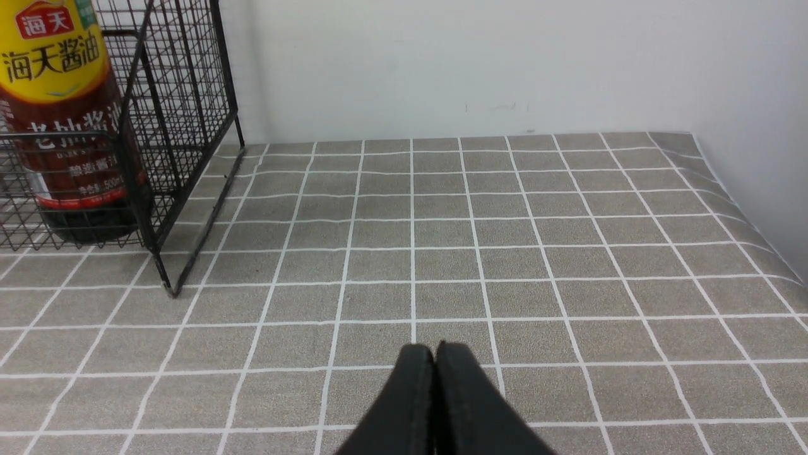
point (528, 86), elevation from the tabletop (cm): 5.2
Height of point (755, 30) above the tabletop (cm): 10.4
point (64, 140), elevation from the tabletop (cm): 11.4
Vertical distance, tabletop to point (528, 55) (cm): 8.3
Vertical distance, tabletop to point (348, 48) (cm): 9.1
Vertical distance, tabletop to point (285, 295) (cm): 0.0
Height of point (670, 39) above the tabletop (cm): 9.5
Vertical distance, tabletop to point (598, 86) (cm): 5.1
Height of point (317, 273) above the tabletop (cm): 0.0
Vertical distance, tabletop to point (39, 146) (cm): 11.2
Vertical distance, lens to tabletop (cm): 24.7
